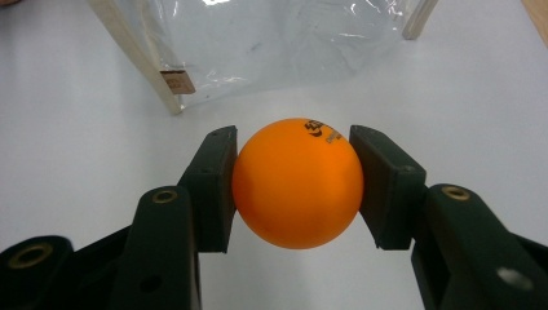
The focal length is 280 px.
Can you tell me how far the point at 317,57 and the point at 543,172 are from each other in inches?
8.04

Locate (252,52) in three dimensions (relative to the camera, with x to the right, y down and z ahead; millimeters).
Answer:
(-19, -94, 257)

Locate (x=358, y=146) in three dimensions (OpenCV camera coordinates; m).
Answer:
(0.030, -0.003, 0.098)

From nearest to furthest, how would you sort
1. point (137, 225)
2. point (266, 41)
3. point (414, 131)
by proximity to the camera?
point (137, 225)
point (414, 131)
point (266, 41)

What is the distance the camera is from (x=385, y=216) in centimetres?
7.9

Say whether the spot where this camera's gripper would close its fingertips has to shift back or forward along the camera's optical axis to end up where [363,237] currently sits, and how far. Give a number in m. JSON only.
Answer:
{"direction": "forward", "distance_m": 0.106}

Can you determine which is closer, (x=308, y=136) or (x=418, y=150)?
(x=308, y=136)

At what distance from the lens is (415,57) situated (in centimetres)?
24.8

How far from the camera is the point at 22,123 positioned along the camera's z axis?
0.832ft

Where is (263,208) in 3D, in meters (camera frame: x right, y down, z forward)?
(-0.003, 0.016, 0.084)

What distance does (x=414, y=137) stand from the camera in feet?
0.764

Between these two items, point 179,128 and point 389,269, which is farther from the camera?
point 179,128

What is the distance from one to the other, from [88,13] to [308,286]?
12.76 inches

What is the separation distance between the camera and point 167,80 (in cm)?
20.1

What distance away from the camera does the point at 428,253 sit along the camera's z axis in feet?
0.228

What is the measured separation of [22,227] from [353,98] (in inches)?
11.77

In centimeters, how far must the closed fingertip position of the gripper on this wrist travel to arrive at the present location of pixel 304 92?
14.8

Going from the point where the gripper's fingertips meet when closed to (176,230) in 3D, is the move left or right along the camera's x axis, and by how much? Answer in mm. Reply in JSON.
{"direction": "left", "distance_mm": 30}

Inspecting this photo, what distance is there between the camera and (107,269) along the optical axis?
64mm

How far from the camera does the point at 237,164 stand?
9.3 cm

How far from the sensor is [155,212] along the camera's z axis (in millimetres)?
66

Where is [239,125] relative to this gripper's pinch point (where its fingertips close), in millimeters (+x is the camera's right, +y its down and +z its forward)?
(-38, -31, 130)

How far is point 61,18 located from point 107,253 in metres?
0.313

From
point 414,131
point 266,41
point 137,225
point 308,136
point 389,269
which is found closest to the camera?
point 137,225

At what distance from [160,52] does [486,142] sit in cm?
29.0

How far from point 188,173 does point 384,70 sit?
0.734 ft
